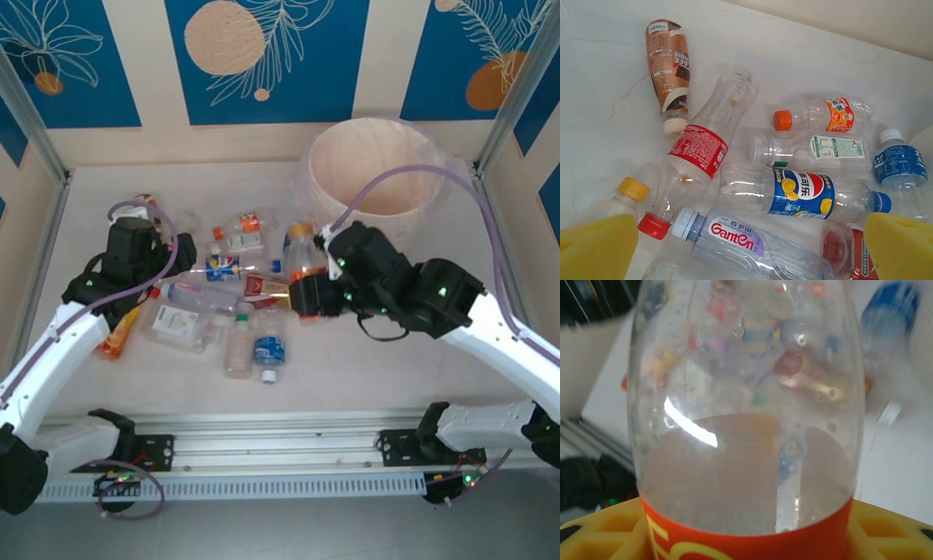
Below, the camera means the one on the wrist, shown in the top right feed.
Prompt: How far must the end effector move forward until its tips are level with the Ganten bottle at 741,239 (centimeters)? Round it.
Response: Looks like 10 cm.

